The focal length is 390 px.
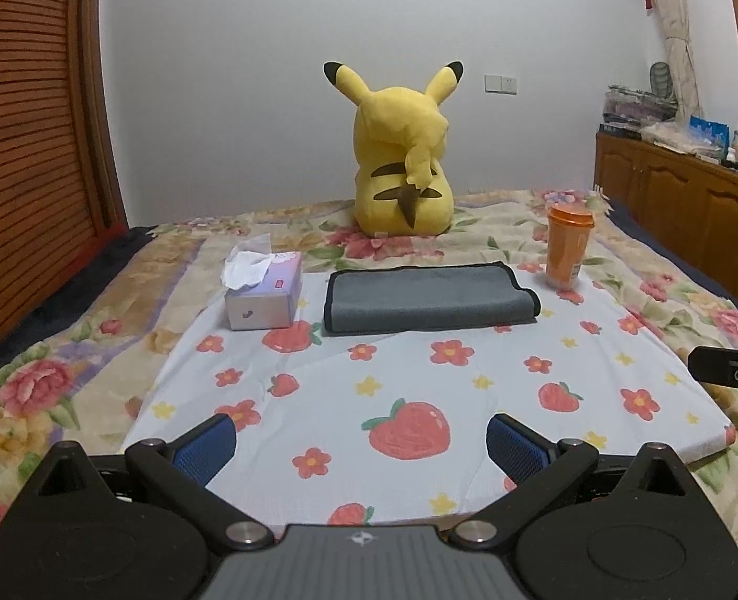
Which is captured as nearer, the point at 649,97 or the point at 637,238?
the point at 637,238

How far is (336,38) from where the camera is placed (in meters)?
1.493

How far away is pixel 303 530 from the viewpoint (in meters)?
0.058

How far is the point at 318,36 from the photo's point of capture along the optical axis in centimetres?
148.2

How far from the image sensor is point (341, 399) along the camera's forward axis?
0.393 metres

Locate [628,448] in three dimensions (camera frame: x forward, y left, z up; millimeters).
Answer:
(297, -254, -139)

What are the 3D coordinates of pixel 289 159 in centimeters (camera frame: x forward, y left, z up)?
(174.6, 37.2, 67.3)

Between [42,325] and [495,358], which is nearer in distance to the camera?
[495,358]

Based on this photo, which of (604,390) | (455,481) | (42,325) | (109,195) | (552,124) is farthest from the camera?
(552,124)

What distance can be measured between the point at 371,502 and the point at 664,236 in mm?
1757

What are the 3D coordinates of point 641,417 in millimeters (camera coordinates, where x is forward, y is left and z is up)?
(330, -295, -120)

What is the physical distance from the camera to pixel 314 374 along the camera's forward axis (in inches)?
17.07

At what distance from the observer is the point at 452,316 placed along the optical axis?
20.00 inches

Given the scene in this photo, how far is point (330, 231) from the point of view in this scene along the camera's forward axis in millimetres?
964

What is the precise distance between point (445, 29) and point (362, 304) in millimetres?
1653

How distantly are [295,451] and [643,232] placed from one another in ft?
3.675

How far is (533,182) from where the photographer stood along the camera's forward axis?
1881mm

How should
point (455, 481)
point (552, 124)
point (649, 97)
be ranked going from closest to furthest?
point (455, 481), point (649, 97), point (552, 124)

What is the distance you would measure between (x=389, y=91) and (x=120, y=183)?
1.617 meters

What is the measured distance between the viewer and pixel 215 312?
56.8 centimetres

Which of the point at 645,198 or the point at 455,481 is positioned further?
the point at 645,198

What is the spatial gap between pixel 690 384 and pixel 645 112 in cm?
171.6

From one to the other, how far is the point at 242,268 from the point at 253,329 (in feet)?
0.296
